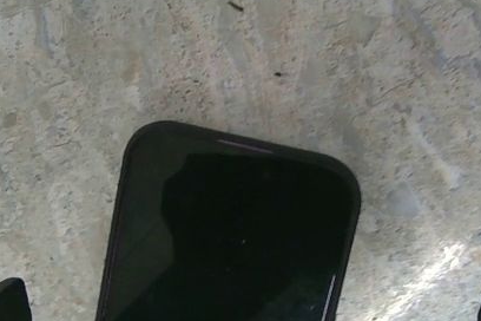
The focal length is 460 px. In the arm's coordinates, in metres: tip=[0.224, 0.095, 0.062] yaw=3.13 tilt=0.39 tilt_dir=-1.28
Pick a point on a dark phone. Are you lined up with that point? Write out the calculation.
Dark phone: at (221, 289)
Going straight down, the gripper lands at: (276, 232)
Gap right in the image ≈ -0.018 m
Gap up in the image ≈ -0.020 m
Image right, in the arm's axes = (cos(yaw), sin(yaw)) = (cos(3.13), sin(3.13)) = (-1.000, 0.012)
Image up, in the arm's axes = (-sin(yaw), cos(yaw)) = (-0.012, -1.000)
Move = gap right × image right + gap up × image up = -0.018 × (-1.000, 0.012) + (-0.020) × (-0.012, -1.000) = (0.018, 0.020) m
Goal = tip + move = (0.224, 0.095) + (0.018, 0.020) = (0.242, 0.115) m
Distance to move = √(0.018² + 0.020²) = 0.027 m
Lined up (within 0.02 m)? 0.027 ≥ 0.02, so no
